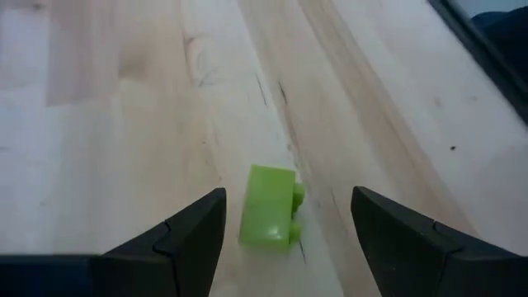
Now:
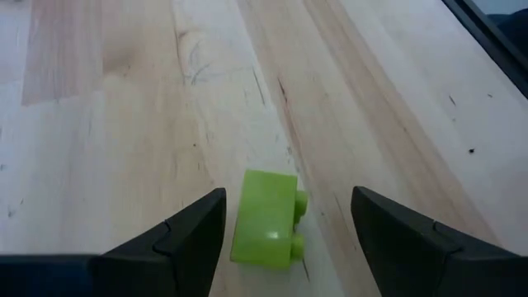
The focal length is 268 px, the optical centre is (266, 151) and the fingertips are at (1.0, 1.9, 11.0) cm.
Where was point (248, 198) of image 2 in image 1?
[254, 190]
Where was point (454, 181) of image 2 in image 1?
[436, 177]
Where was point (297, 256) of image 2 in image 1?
[295, 239]
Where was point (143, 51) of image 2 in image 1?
[154, 56]
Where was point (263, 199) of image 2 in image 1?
[266, 191]
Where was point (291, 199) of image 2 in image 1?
[290, 191]
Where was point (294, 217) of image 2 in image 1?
[293, 207]
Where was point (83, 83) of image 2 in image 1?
[100, 87]
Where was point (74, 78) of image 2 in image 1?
[92, 82]
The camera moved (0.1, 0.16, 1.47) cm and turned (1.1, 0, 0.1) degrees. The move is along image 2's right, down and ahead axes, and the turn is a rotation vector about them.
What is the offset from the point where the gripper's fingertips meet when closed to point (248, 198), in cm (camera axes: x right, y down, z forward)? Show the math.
In image 1: (254, 190)
Lens distortion: small
With the camera's turn undone = (254, 190) rotated by (-1.1, 0, -0.1) degrees = (254, 195)
Parallax in x = 254 - 248 = 6 px, too small to triangulate
Depth by eye ≈ 9.4 cm
Right of the camera = (x - centre x) × depth / focal length = (248 - 266) × 9.4 / 268 = -0.6 cm
Down from the camera = (y - centre y) × depth / focal length = (198 - 151) × 9.4 / 268 = 1.6 cm
Offset = (right, down, depth) - fingertips = (-0.6, 1.6, 9.4) - (1.0, 1.9, 11.0) = (-1.6, -0.3, -1.6) cm
Between the fingers? yes
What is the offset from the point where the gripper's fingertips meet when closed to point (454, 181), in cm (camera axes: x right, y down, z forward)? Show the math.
In image 1: (436, 177)
Lens distortion: small
With the camera's turn undone = (436, 177) rotated by (-1.1, 0, -0.1) degrees = (436, 182)
Parallax in x = 436 - 454 = -18 px
Pixels from centre = 436 - 266 = 170 px
Depth = (focal length × move right - pixels from centre × move ahead) / parallax = (268 × 0.1 - 170 × 1.47) / (-18) = (26.8 - 249.9) / (-18) = -223.1 / (-18) = 12.4 cm
Right of the camera = (x - centre x) × depth / focal length = (454 - 266) × 12.4 / 268 = 8.7 cm
Down from the camera = (y - centre y) × depth / focal length = (181 - 151) × 12.4 / 268 = 1.4 cm
Offset = (right, down, depth) - fingertips = (8.7, 1.4, 12.4) - (1.0, 1.9, 11.0) = (7.7, -0.5, 1.4) cm
Between the fingers? no
